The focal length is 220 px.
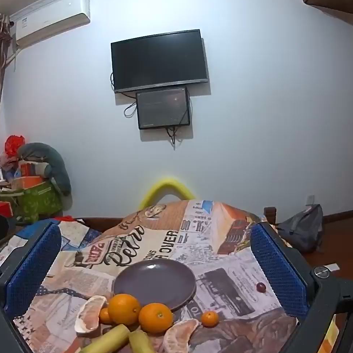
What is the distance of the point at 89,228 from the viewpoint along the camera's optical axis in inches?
47.99

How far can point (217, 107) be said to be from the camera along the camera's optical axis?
165.0 cm

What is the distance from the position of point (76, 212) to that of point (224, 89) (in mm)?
1680

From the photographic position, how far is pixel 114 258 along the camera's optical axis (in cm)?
64.6

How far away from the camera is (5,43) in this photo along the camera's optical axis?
1.55 meters

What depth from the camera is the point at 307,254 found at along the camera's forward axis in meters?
1.41

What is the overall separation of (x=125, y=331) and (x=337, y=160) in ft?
6.84

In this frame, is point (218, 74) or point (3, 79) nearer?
point (218, 74)

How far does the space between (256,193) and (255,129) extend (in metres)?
0.52

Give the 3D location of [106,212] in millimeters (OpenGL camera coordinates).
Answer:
(-612, -325, -1907)

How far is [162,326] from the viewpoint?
34.4cm

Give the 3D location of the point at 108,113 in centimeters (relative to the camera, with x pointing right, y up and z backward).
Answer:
(-54.6, 51.3, -172.8)

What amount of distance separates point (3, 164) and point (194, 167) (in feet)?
5.67

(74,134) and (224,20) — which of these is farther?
(74,134)

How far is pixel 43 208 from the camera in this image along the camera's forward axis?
1.61 meters

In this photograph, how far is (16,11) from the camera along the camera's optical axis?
147.5 centimetres

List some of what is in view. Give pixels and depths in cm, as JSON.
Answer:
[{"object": "grey backpack", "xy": [303, 230], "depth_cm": 141.3}, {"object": "empty grey plate", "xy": [154, 282], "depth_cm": 51.0}]

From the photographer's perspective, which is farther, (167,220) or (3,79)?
(3,79)
